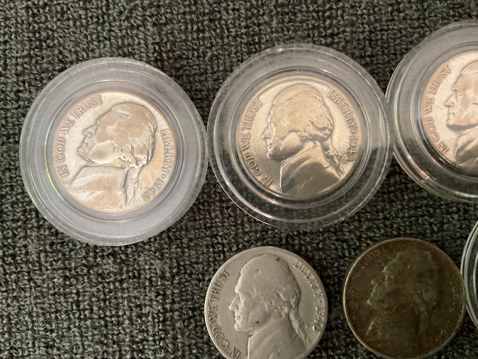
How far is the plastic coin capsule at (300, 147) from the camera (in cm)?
7.0
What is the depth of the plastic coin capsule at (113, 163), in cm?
7.0
